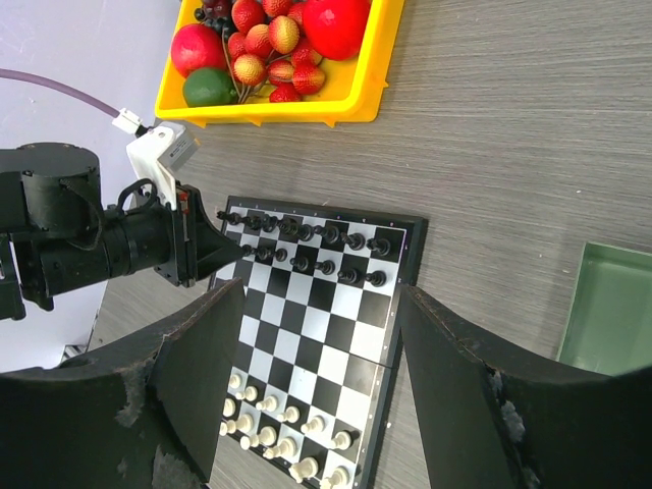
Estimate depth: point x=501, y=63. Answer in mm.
About 362 millimeters.
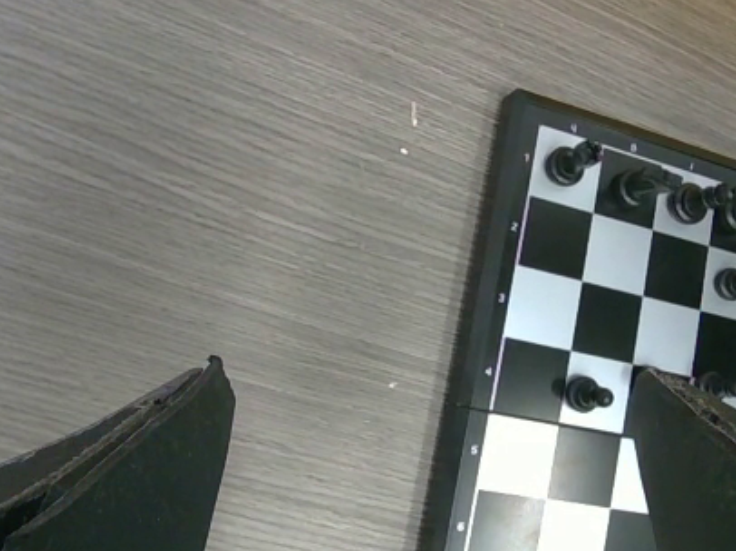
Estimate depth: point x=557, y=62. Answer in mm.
About 332 millimeters.
